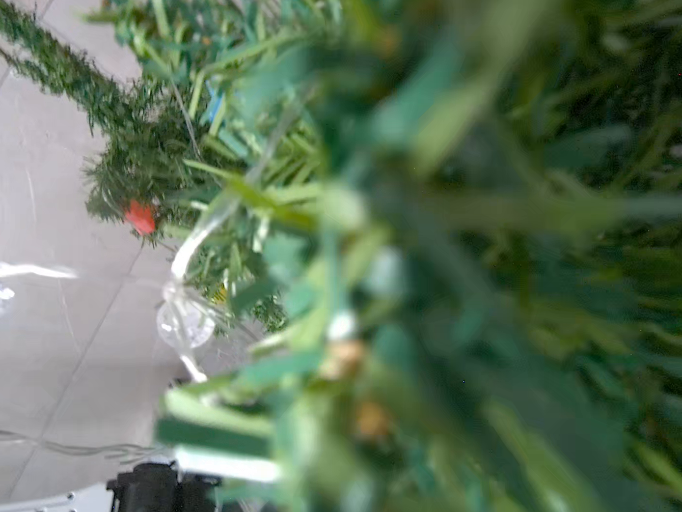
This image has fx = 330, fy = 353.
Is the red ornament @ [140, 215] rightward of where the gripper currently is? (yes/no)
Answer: No.
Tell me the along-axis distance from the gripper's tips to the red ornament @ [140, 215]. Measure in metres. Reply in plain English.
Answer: The remaining forward travel before the fingers are even with the red ornament @ [140, 215] is 0.267m.
